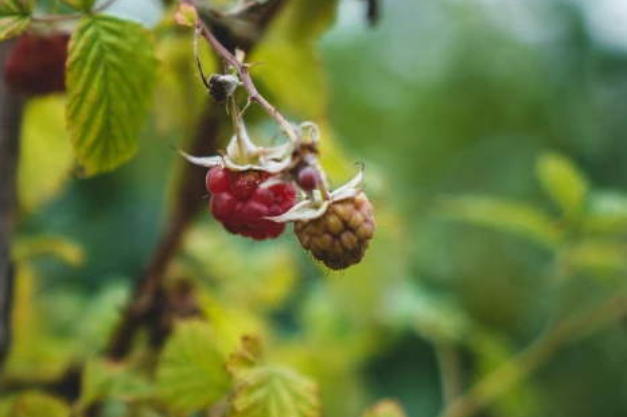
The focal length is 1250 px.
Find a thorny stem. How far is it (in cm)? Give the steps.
Location: (246, 80)
Opposite edges: (197, 18), (295, 140)
Span in the image = sqrt((295 - 197)**2 + (140 - 18)**2) = 156 px
Physical span ~ 3.2 cm
Distance = focal length * physical span / span in the image = 1250 * 3.2 / 156 = 25.6 cm
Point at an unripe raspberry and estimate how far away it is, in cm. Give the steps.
Location: (249, 202)
Opposite edges: (206, 184), (284, 214)
Span in the image = sqrt((284 - 206)**2 + (214 - 184)**2) = 84 px
Physical span ~ 1.8 cm
Distance = focal length * physical span / span in the image = 1250 * 1.8 / 84 = 26.8 cm
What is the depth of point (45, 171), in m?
0.424
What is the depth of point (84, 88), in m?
0.288
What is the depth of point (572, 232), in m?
0.466
